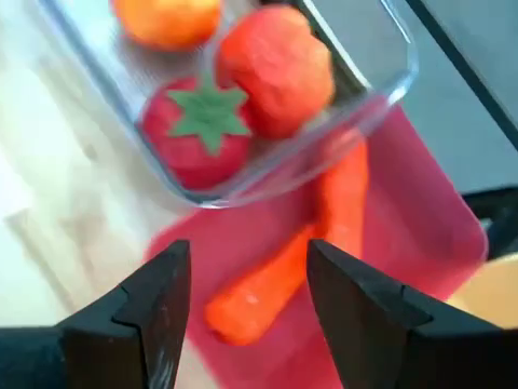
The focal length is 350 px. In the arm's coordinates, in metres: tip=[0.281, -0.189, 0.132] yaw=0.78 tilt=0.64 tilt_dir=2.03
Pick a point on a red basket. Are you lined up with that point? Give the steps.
Red basket: pixel (406, 217)
Spot straight below the gripper: (185, 270)
Gap right in the image ≈ 0.160 m
Gap up in the image ≈ 0.039 m
Image right, in the arm's axes = (cos(yaw), sin(yaw)) = (cos(0.78), sin(0.78)) = (0.711, 0.703)
Image up, in the arm's axes = (-sin(yaw), cos(yaw)) = (-0.703, 0.711)
Move = gap right * image right + gap up * image up = 0.160 * (0.711, 0.703) + 0.039 * (-0.703, 0.711) = (0.086, 0.140) m
Target = tip + move = (0.281, -0.189) + (0.086, 0.140) = (0.367, -0.049) m
Distance to move = sqrt(0.086^2 + 0.140^2) = 0.164 m
Lined up (within 0.02 m)? 0.164 >= 0.02, so no
